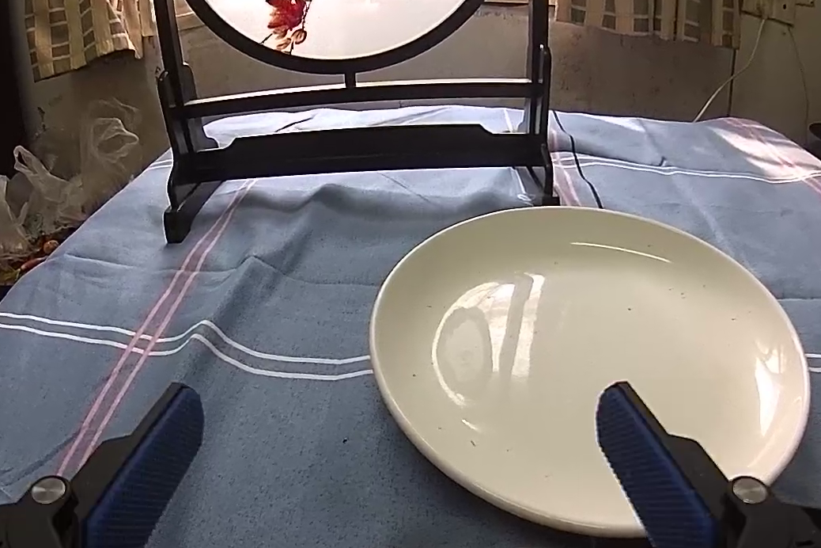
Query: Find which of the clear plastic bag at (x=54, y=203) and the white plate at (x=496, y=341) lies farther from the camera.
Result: The clear plastic bag
